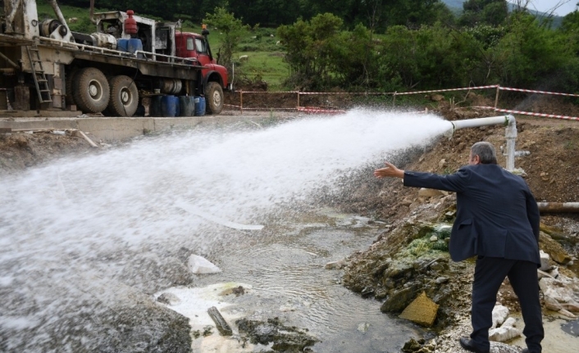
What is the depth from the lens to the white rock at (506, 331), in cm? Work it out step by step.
Edge pixels: (489, 340), (518, 329)
Actual span parallel to the image plane ≈ 27.4 cm
Span in the image = √((518 - 489)² + (340 - 329)²) = 31 px
Focal length ≈ 510 px
Distance from the camera = focal length × actual span / span in the image = 510 × 27.4 / 31 = 450.8 cm
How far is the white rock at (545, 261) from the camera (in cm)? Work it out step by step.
Edge pixels: (542, 250), (542, 270)
Actual span parallel to the image plane ≈ 23.0 cm
Span in the image = 270 - 250 = 20 px
Distance from the camera = focal length × actual span / span in the image = 510 × 23.0 / 20 = 586.5 cm
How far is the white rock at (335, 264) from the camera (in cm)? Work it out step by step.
Edge pixels: (324, 267), (346, 263)
Actual span parallel to the image plane ≈ 29.4 cm
Span in the image = √((346 - 324)² + (267 - 263)²) = 22 px
Distance from the camera = focal length × actual span / span in the image = 510 × 29.4 / 22 = 681.5 cm
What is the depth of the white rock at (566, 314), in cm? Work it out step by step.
Edge pixels: (558, 310), (575, 318)
Actual span parallel to the image plane ≈ 19.1 cm
Span in the image = √((575 - 558)² + (318 - 310)²) = 19 px
Distance from the camera = focal length × actual span / span in the image = 510 × 19.1 / 19 = 512.7 cm
